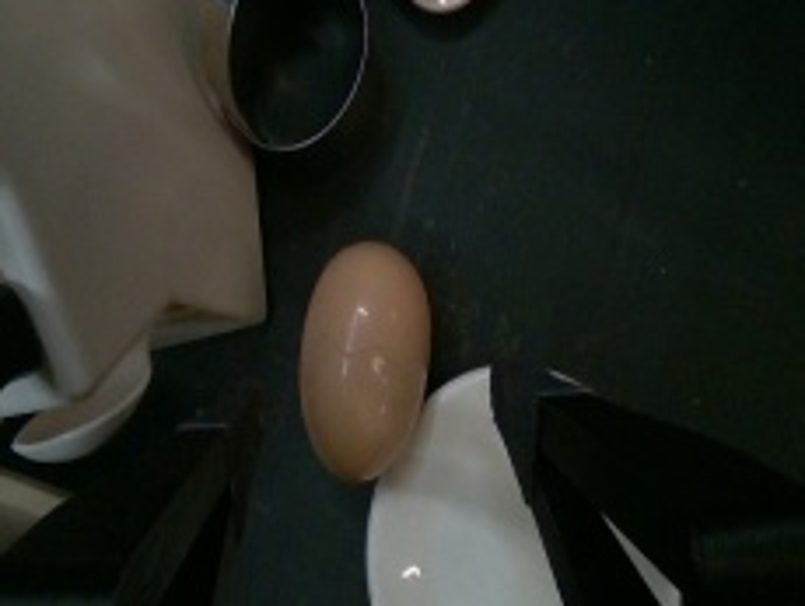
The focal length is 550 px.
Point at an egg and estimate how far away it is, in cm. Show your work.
Pixel: (365, 359)
Edge pixels: (299, 362), (428, 362)
Size in the image = 428 - 299 = 129 px
Real size ≈ 4.5 cm
Distance = focal length * real size / size in the image = 550 * 4.5 / 129 = 19.2 cm
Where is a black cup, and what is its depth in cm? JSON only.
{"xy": [281, 26], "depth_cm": 24.9}
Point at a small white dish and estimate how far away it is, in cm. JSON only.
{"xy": [495, 565], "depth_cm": 19.5}
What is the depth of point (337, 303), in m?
0.19
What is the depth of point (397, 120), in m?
0.24
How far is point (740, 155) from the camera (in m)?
0.20
